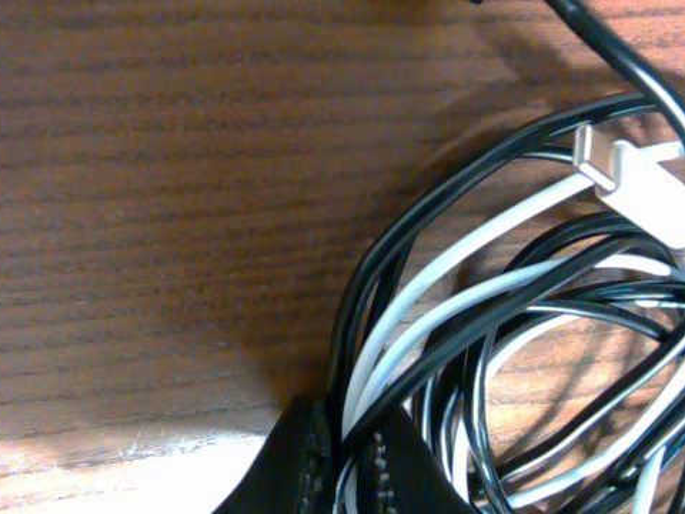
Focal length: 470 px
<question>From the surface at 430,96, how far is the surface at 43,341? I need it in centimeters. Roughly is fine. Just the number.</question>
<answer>8</answer>
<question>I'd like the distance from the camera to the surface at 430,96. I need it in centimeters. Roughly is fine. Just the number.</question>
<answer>8</answer>
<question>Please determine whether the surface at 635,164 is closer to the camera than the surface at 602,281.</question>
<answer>Yes.</answer>
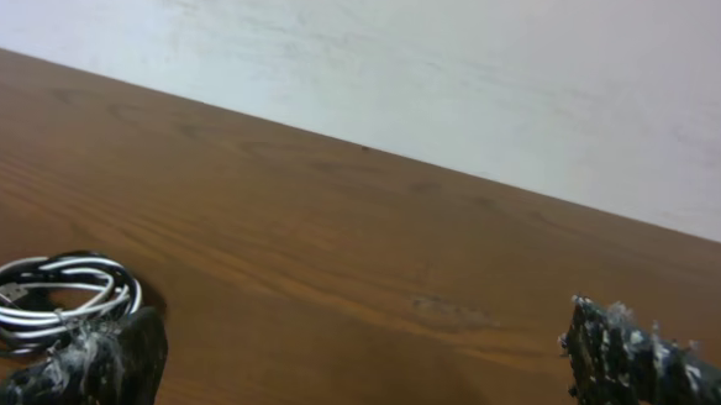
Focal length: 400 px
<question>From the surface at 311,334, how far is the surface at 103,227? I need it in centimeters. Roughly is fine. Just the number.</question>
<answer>21</answer>
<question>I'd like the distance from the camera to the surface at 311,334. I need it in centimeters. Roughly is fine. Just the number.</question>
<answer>30</answer>
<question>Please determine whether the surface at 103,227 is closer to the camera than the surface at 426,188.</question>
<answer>Yes.</answer>
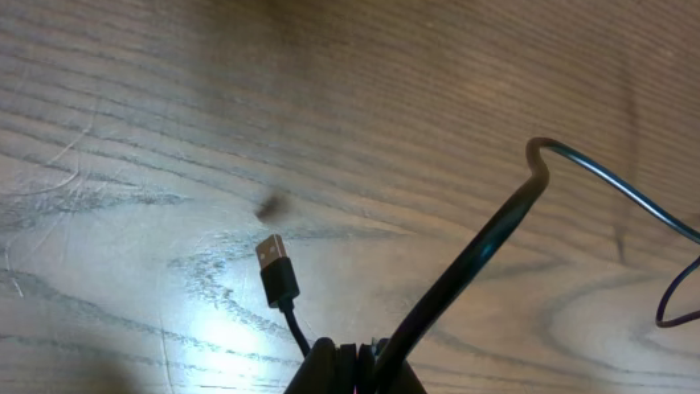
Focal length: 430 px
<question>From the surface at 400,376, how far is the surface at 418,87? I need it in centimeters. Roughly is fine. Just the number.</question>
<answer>15</answer>
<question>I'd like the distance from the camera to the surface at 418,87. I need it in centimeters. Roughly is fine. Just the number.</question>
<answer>20</answer>
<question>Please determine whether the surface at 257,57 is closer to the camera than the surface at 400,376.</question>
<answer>No.</answer>
